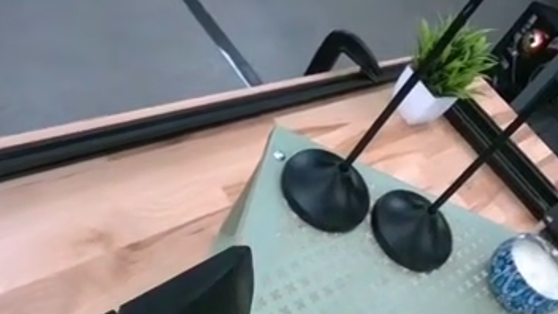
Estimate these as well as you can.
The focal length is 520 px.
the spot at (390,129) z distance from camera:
29.1in
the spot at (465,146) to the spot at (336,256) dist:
20.2in
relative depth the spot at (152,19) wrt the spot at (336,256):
70.2in
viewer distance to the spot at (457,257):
15.5in
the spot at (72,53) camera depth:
73.4in
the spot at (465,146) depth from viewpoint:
31.0in
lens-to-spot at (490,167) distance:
30.5in
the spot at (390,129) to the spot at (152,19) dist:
63.4in
